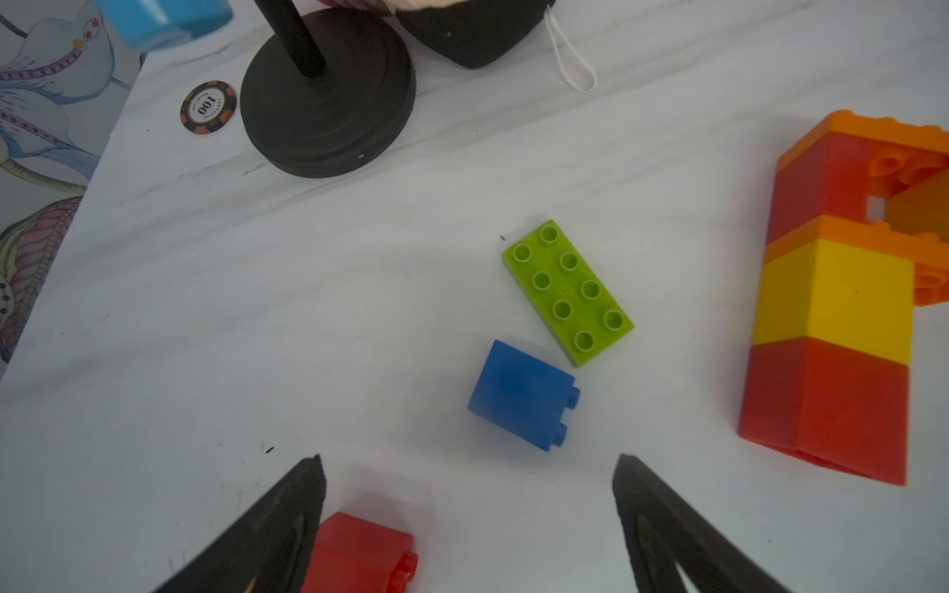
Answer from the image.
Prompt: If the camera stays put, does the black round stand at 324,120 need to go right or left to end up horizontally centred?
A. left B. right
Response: B.

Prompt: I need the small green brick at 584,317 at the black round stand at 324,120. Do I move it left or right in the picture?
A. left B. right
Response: A.

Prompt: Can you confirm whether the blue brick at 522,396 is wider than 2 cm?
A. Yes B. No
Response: A.

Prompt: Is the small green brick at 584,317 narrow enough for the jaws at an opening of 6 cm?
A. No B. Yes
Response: B.

